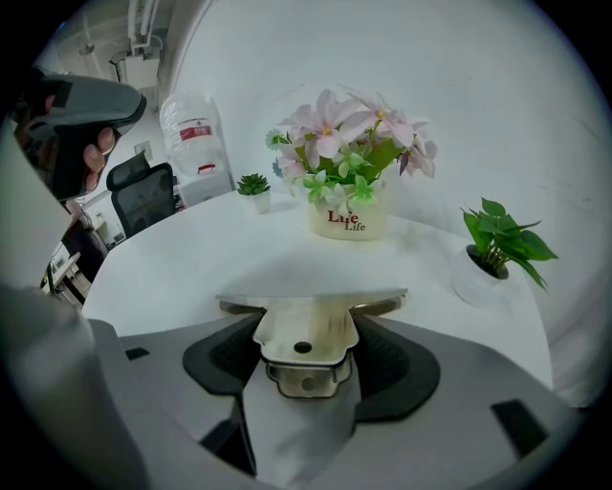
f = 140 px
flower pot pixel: (348, 219)
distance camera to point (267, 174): 53.2 cm.
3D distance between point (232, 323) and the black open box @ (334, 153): No black open box in view.
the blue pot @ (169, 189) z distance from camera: Can't see any blue pot.
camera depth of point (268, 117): 38.8 cm.
